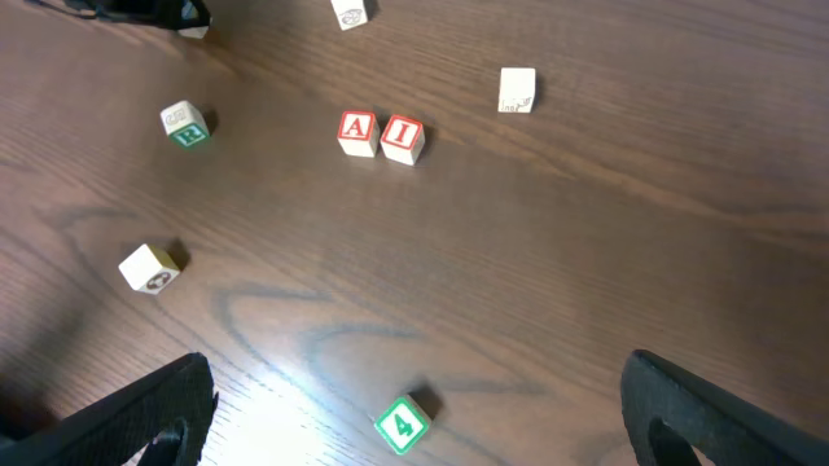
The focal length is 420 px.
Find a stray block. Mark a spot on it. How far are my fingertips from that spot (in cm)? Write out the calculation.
Where the fingertips would meet: at (409, 385), depth ≈ 9.5 cm
Stray block: at (404, 137), depth ≈ 37.3 cm
Ahead = object depth - fingertip depth = 37.3 - 9.5 = 27.8 cm
Right of the fingertips ≈ -0.5 cm
Down from the fingertips ≈ -11.7 cm
Distance = sqrt(ahead^2 + right^2 + down^2) = sqrt(27.8^2 + (-0.5)^2 + (-11.7)^2) = 30.2 cm
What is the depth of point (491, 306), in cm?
35.0
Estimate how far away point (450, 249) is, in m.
0.369
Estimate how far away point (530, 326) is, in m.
0.342
